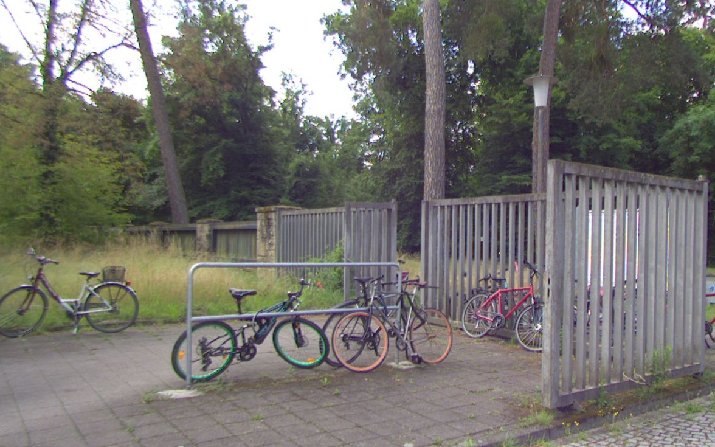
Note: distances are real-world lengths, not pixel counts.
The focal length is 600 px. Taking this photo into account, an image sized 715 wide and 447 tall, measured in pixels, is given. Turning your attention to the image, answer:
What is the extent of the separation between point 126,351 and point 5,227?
824 inches

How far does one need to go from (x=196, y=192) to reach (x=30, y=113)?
26796 mm

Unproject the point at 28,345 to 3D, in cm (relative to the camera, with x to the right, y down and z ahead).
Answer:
(-408, 148, 804)

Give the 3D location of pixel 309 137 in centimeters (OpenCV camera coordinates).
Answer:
(-597, -1074, 8058)

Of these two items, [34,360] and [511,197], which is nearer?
[34,360]

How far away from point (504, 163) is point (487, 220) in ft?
106

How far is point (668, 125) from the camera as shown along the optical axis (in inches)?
1675

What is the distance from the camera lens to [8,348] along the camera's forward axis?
7.79 meters

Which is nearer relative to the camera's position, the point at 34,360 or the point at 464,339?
the point at 34,360

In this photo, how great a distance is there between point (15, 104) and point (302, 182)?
77.1 feet

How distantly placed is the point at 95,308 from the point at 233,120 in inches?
1981

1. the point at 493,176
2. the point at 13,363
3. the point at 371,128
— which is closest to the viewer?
the point at 13,363

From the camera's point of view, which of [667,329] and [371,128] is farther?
[371,128]

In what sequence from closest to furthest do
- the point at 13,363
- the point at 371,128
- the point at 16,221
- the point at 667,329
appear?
1. the point at 667,329
2. the point at 13,363
3. the point at 16,221
4. the point at 371,128

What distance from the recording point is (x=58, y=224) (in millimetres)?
26764

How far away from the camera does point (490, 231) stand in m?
9.54

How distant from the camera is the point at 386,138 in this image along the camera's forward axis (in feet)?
140

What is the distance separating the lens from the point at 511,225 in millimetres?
9007

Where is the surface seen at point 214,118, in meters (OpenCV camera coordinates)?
(-11.47, -8.18, 51.27)

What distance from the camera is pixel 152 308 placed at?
1039 centimetres

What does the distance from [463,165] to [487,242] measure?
33751 mm

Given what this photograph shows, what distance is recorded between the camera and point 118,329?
9.05 m

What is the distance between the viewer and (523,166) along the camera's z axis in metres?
37.5
